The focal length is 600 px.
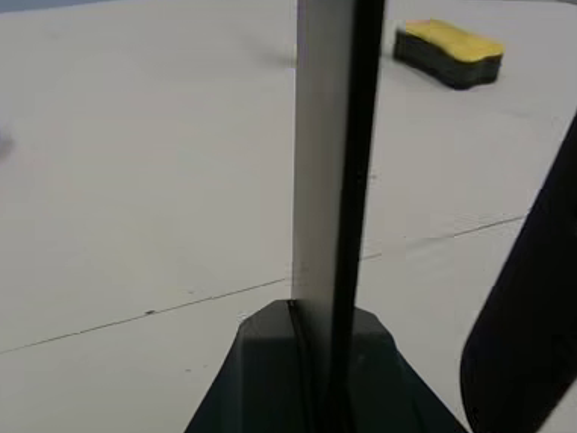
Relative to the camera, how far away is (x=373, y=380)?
0.070 metres

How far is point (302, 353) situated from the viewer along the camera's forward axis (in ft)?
0.247

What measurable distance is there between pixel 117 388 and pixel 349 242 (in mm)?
141

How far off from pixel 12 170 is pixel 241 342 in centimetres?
24.9

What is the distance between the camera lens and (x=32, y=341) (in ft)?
0.634

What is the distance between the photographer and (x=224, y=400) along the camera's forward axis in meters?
0.069

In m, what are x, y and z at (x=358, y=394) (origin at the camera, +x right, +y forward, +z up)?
(0.008, 0.068, -0.020)

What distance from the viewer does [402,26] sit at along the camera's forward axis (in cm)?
41.0

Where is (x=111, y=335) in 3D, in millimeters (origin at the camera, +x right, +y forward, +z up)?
(-59, 196, -40)

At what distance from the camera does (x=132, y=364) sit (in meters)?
0.186

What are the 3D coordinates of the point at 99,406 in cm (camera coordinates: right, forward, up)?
(-5.6, 17.2, -5.6)

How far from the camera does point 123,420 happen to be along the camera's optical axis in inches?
6.62

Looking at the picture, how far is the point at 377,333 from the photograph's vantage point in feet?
0.257

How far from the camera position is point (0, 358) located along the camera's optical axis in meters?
0.187
